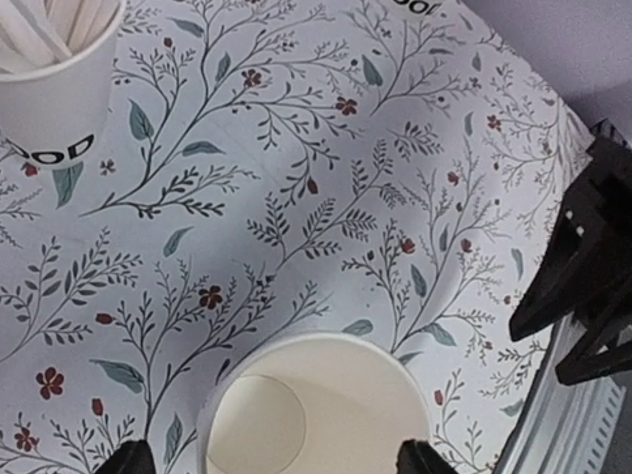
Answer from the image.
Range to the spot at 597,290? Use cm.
around 16.4 centimeters
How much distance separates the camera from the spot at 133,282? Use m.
around 0.236 meters
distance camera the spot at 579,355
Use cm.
around 20.4 centimeters
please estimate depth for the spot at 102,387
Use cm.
around 21.2 centimeters
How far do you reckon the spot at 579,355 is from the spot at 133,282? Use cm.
around 24.8 centimeters
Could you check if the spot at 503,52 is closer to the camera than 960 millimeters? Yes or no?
yes
